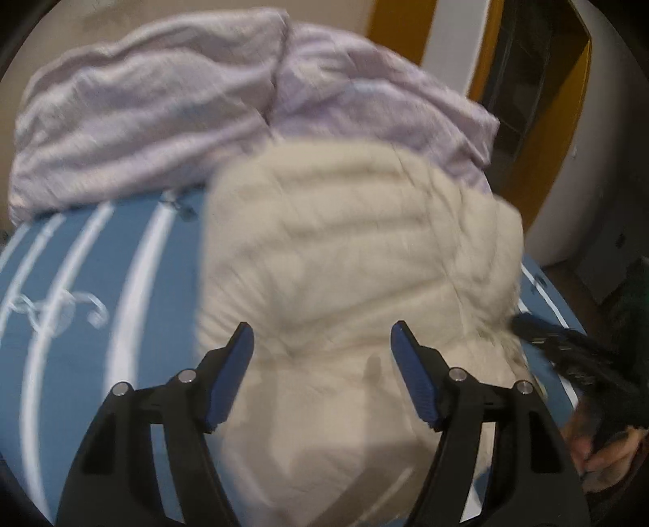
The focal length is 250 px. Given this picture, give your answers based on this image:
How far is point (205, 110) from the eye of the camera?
0.319 meters

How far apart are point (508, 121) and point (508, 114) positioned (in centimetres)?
4.6

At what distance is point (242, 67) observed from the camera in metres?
0.314

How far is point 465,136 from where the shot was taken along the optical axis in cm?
44.8

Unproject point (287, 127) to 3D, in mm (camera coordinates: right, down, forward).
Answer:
(-63, -249, 400)

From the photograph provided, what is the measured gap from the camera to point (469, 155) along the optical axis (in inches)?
19.08

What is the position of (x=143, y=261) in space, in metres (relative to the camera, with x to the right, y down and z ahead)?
(-0.213, -0.005, 0.245)

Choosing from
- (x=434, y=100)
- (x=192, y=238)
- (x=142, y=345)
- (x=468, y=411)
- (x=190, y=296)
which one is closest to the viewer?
(x=468, y=411)

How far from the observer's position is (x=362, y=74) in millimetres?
353

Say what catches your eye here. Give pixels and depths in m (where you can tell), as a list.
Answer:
- crumpled lilac duvet [162,118]: 0.293 m
- cream quilted puffer jacket [349,260]

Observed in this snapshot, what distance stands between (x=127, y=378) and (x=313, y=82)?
469mm

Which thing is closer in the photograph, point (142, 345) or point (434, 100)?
point (142, 345)

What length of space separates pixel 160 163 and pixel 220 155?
105 mm

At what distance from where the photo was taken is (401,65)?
0.353 m

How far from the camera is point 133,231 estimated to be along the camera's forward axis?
0.278 metres

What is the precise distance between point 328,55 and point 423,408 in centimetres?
48.1

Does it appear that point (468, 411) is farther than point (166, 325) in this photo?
No

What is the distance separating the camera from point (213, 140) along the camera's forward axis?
34.9 centimetres
